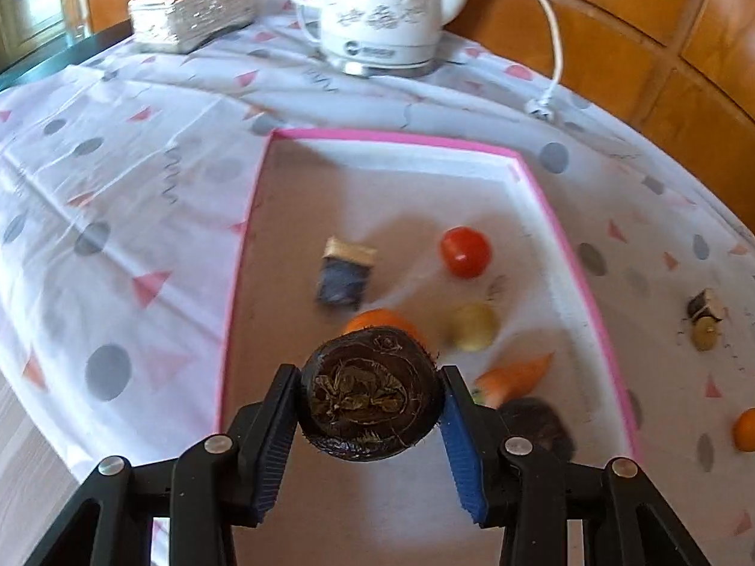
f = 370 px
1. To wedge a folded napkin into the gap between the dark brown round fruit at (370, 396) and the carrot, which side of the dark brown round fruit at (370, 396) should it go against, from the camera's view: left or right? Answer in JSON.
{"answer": "right"}
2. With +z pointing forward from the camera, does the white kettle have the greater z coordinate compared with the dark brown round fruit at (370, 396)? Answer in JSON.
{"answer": "yes"}
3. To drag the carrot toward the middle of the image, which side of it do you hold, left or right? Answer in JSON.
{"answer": "left"}
